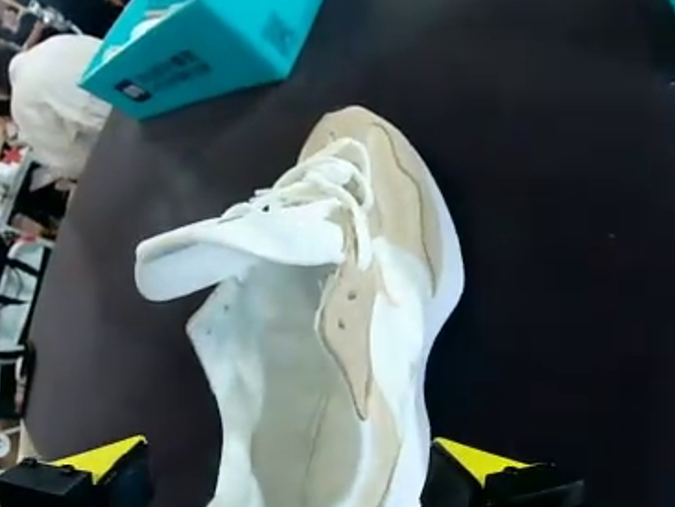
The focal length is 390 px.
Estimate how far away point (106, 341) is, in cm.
47.7
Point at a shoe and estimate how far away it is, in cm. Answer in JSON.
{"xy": [307, 251], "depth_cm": 14.7}
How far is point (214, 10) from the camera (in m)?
0.286
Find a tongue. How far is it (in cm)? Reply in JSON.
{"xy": [183, 260], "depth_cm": 14.0}
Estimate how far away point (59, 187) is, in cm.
209.7
